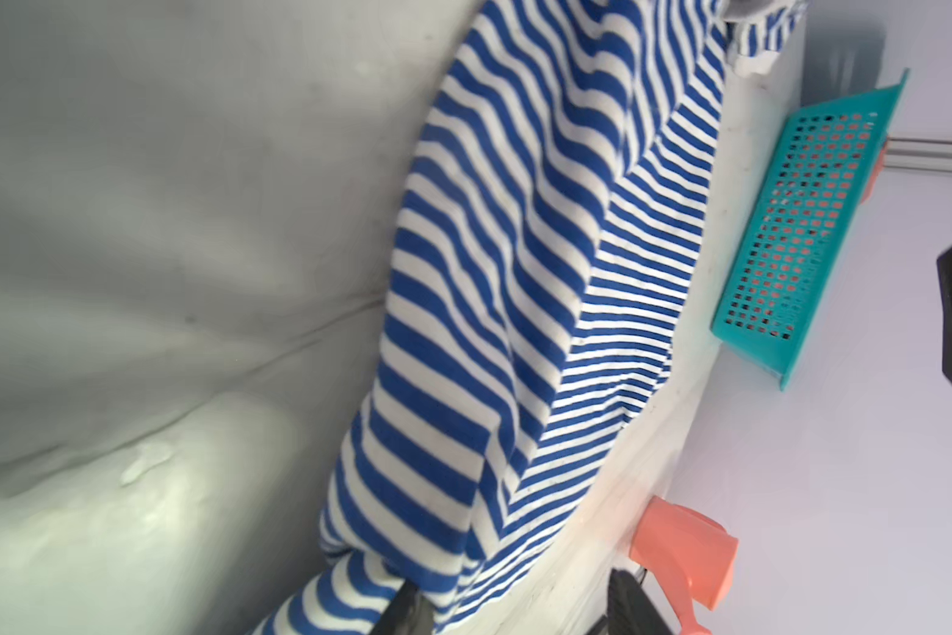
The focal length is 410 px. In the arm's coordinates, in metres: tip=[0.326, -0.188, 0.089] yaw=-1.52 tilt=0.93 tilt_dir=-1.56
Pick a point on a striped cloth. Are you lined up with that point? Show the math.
Striped cloth: at (555, 202)
Going straight down, the gripper lands at: (340, 462)
Error right in the image: about 0.071 m
Error up in the image: about 0.069 m
Image right, in the arm's axes = (cos(yaw), sin(yaw)) = (cos(-1.52), sin(-1.52)) = (0.051, -0.999)
Image up, in the arm's axes = (-sin(yaw), cos(yaw)) = (0.999, 0.051)
Move = error right * image right + error up * image up = 0.071 * (0.051, -0.999) + 0.069 * (0.999, 0.051) = (0.073, -0.067) m
Goal = tip + move = (0.326, -0.188) + (0.073, -0.067) = (0.399, -0.255) m
Length of the move = sqrt(0.073^2 + (-0.067)^2) = 0.099 m
Lined up (within 0.02 m)? 0.099 >= 0.02, so no
